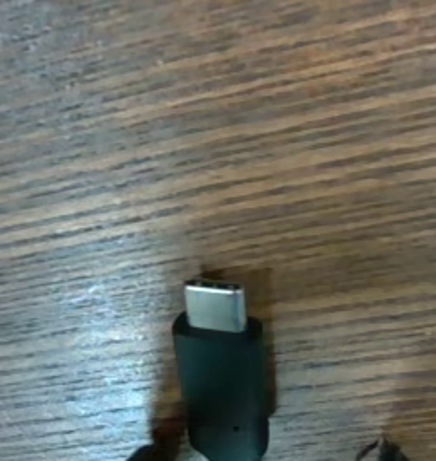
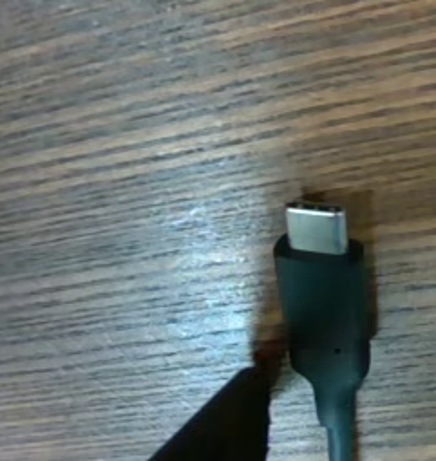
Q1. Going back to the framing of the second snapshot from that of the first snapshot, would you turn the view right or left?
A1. left

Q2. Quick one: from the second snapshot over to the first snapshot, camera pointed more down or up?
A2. up

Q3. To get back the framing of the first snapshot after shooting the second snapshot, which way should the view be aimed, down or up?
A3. up

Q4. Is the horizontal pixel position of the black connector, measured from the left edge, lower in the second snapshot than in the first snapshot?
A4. no

